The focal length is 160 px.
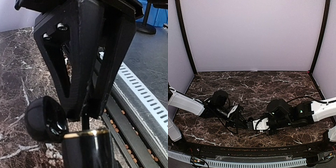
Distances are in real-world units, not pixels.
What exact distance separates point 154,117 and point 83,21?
0.236 m

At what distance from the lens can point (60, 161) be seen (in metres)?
0.198

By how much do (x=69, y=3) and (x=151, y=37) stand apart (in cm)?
54.0

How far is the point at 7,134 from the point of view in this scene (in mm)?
221

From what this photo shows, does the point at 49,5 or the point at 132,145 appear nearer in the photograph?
the point at 49,5

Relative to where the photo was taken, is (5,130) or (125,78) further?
(125,78)

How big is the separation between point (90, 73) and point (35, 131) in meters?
0.053

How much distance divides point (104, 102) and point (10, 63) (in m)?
0.329

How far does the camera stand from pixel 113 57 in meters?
0.110

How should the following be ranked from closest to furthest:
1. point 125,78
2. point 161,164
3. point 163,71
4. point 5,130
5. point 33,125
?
point 33,125 → point 161,164 → point 5,130 → point 125,78 → point 163,71

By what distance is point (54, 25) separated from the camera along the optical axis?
4.13 inches

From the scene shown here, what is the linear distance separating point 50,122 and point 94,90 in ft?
0.199

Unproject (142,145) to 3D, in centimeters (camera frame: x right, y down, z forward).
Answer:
(9.0, 9.5, 22.4)

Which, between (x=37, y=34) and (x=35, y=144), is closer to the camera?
(x=37, y=34)

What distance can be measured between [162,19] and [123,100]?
556mm

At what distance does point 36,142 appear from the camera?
21.8 centimetres

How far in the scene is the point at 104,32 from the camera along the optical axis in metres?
0.113

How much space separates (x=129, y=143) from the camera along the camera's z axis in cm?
22.7

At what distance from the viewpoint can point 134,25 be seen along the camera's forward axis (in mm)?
115

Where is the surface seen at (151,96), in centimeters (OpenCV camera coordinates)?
(13.6, 2.6, 30.4)

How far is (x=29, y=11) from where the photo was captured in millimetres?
578

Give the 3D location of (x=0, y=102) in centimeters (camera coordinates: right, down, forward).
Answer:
(-15.7, 3.4, 27.0)

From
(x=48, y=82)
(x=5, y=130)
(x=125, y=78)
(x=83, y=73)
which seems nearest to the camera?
(x=83, y=73)
